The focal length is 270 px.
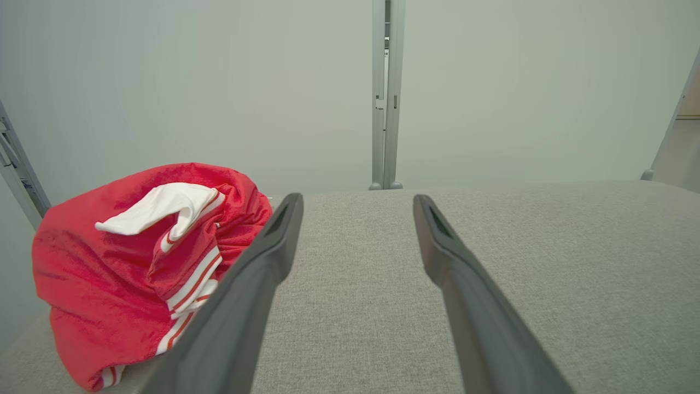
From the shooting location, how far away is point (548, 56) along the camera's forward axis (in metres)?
0.717

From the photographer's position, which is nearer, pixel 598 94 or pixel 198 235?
pixel 198 235

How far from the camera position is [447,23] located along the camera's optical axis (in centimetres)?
66.5

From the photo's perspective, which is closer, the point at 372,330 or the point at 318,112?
the point at 372,330

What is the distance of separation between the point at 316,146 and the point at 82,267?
59.1 centimetres

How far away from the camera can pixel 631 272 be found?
285 mm

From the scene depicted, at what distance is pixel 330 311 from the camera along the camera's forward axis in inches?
10.23

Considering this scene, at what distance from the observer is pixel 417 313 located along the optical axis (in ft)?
0.833

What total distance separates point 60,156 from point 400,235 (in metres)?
0.963

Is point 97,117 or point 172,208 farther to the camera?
point 97,117

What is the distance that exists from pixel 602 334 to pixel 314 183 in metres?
0.697

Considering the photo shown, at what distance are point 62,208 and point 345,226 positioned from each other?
0.315 m

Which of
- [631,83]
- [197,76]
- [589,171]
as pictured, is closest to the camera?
[197,76]

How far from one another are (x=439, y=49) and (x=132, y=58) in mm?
770

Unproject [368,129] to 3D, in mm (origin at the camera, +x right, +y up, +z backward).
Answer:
(55, 167, -764)

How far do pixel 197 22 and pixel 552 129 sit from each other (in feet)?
3.374

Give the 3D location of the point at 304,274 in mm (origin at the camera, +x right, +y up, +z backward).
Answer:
(-50, -98, -304)

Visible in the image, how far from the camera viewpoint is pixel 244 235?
1.038 ft

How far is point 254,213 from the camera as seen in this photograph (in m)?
0.344

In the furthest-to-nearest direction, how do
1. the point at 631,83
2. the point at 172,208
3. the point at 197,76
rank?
1. the point at 631,83
2. the point at 197,76
3. the point at 172,208

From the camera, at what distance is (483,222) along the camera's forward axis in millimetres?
382

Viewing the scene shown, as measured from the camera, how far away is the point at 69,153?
714mm

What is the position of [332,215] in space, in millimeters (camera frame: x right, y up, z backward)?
(-26, -42, -418)
